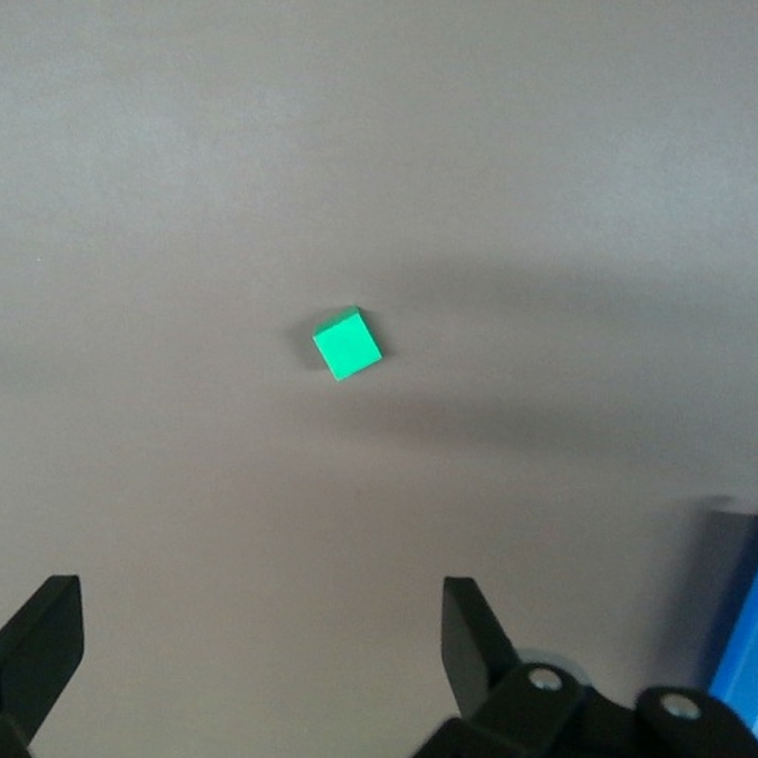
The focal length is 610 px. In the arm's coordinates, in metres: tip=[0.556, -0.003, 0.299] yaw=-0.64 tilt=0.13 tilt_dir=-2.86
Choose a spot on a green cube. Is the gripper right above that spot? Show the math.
Green cube: pixel (345, 343)
Going straight down, the gripper lands at: (318, 396)
Offset right in the picture ≈ 0.019 m
Offset up in the picture ≈ 0.043 m
Picture right, in the arm's axes = (cos(yaw), sin(yaw)) = (cos(-0.64), sin(-0.64)) = (0.802, -0.597)
Picture up, in the arm's axes = (-sin(yaw), cos(yaw)) = (0.597, 0.802)
Move = offset right * picture right + offset up * picture up = 0.019 * (0.802, -0.597) + 0.043 * (0.597, 0.802) = (0.041, 0.023) m
New position = tip + move = (0.556, -0.003) + (0.041, 0.023) = (0.597, 0.020) m
Length of the move = sqrt(0.041^2 + 0.023^2) = 0.047 m
Lined up (within 0.02 m)? 0.047 >= 0.02, so no
